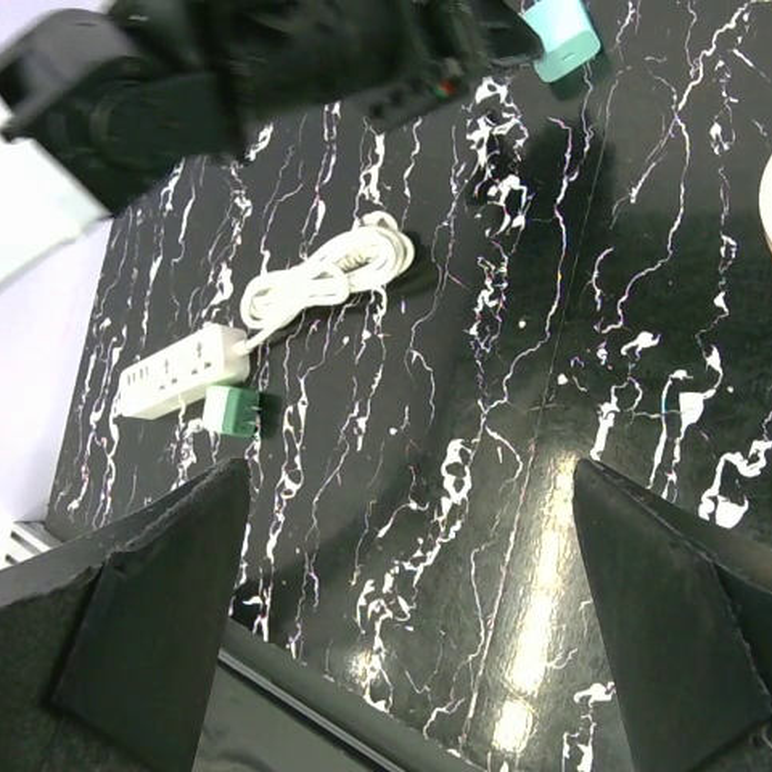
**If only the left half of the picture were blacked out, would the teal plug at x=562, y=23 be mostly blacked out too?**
no

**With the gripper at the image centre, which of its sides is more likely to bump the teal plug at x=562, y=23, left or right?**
right

